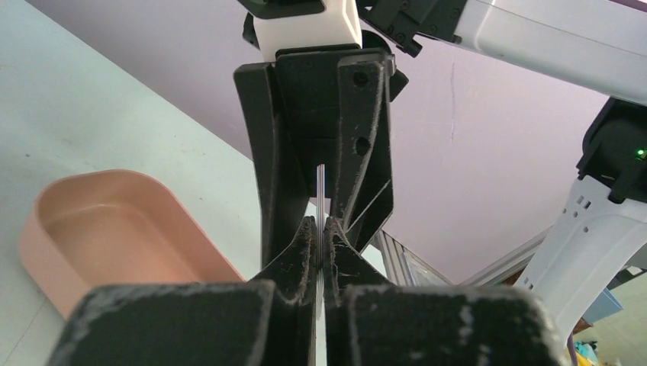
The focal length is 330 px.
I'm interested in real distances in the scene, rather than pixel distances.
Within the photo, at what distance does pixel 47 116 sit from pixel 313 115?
271mm

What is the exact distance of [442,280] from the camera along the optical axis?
748 millimetres

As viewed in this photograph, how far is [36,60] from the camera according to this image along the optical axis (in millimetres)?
325

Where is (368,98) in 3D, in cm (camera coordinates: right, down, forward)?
(2.0, -4.0, 15.3)

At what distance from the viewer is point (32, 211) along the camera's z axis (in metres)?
0.192

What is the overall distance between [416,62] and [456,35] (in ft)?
0.950

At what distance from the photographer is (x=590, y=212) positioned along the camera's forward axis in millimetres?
306

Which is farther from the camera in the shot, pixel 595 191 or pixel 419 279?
pixel 419 279

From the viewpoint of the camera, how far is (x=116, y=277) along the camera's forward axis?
23.8cm

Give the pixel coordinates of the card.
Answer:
(320,179)

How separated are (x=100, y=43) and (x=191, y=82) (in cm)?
12.8

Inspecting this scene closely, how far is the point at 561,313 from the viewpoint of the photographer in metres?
0.334

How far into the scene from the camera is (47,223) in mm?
228

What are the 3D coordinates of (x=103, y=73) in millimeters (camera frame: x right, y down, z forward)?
(-264, -132, 387)

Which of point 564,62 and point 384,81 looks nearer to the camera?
point 384,81

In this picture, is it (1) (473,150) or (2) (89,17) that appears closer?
(2) (89,17)

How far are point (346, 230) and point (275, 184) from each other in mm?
44

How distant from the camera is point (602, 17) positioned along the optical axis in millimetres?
218
